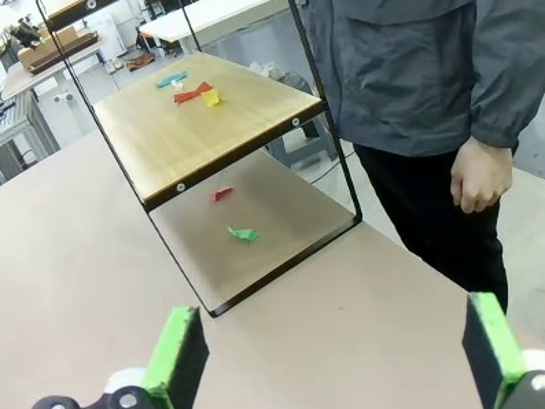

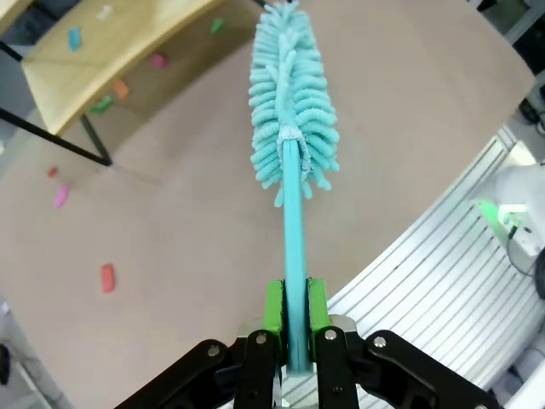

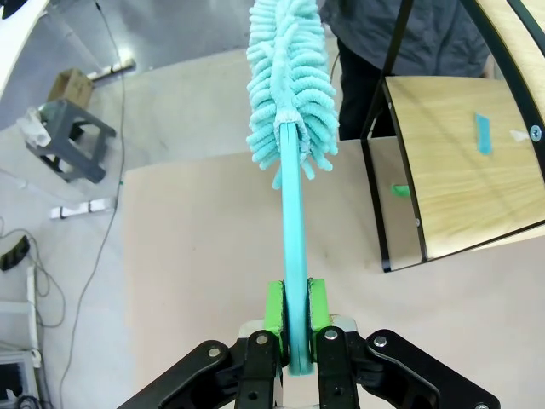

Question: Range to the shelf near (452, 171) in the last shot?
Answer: 27.3 cm

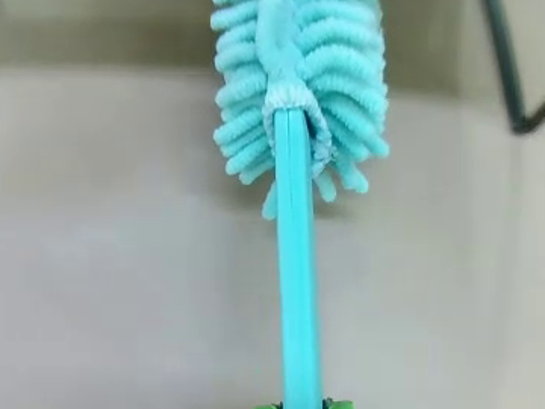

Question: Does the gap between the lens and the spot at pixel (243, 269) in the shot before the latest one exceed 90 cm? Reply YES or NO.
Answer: NO

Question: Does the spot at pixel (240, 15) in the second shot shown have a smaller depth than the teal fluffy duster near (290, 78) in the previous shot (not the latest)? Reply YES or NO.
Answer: NO

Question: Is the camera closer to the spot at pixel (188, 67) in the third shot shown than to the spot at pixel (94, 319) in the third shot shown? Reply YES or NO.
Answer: NO

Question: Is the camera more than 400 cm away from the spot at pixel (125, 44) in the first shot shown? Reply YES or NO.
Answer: YES

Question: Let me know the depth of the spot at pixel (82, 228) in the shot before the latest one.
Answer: 144.7 cm

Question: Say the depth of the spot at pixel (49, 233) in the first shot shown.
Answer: 81.6 cm

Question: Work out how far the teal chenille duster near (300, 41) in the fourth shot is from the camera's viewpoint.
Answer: 17.3 cm

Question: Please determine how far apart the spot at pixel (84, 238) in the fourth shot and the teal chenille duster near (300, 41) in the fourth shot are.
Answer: 14.2 cm

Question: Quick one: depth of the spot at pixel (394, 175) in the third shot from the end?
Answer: 46.0 cm

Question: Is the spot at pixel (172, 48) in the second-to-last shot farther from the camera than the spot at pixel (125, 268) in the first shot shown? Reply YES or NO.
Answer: YES

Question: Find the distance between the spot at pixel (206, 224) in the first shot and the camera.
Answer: 67.8 cm

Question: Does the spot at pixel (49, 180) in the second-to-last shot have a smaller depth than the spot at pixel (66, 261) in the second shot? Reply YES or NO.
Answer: NO

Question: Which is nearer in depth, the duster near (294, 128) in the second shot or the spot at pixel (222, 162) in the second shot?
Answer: The duster near (294, 128) in the second shot

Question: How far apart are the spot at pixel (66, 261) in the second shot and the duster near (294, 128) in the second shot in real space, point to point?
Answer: 49.9 cm

